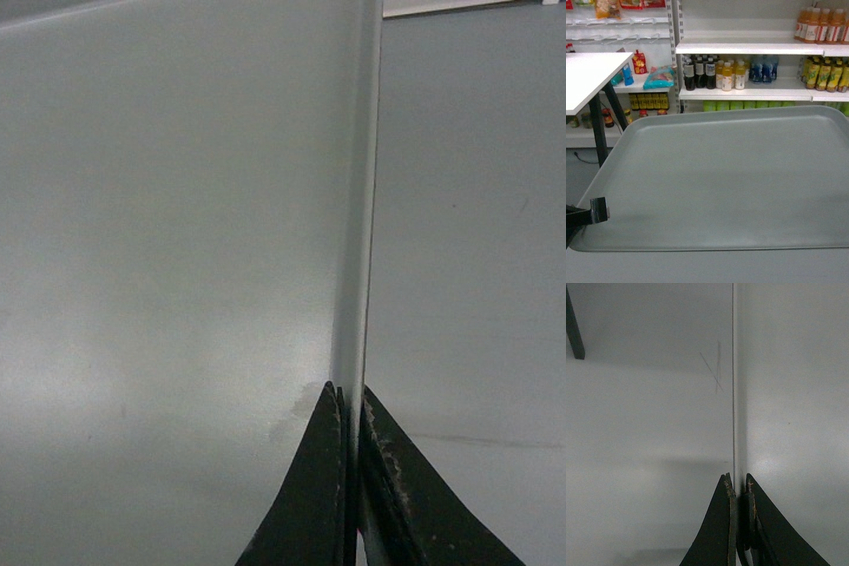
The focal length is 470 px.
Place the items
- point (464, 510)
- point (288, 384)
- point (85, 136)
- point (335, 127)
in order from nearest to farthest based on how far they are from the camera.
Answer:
point (464, 510) < point (288, 384) < point (335, 127) < point (85, 136)

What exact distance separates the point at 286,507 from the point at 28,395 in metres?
0.096

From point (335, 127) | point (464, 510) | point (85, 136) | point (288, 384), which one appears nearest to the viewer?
point (464, 510)

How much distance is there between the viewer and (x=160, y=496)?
0.109 meters

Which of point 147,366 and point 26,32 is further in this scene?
point 26,32

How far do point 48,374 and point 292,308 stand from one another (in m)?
0.071

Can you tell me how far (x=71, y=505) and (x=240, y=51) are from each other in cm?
14.6

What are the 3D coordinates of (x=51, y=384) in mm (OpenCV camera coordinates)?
(-63, 28, 130)

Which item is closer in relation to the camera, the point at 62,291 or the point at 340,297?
the point at 340,297

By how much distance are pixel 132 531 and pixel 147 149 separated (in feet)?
0.367

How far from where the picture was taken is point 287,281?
4.76 inches

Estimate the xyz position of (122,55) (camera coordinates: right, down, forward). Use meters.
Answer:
(-0.060, -0.085, 0.179)

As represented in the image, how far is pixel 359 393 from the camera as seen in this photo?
3.55 inches

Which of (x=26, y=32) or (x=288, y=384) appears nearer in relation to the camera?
(x=288, y=384)

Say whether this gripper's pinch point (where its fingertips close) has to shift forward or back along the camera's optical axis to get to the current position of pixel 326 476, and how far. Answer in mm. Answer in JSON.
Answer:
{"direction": "back", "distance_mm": 29}

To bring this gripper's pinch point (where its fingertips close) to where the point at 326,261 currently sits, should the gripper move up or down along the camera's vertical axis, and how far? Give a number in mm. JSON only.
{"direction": "up", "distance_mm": 30}

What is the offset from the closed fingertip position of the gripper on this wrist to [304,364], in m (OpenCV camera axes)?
(-0.007, -0.006, 0.010)

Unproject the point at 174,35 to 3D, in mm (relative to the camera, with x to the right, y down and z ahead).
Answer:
(-40, -91, 175)

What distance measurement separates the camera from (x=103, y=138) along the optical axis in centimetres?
16.4

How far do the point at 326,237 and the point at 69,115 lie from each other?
0.377 feet

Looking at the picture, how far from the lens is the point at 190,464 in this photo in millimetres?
109

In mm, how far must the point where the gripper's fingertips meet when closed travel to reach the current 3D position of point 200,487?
38

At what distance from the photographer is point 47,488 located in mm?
119

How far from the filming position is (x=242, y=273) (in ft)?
0.413

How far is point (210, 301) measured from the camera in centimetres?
12.5

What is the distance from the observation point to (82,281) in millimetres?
141
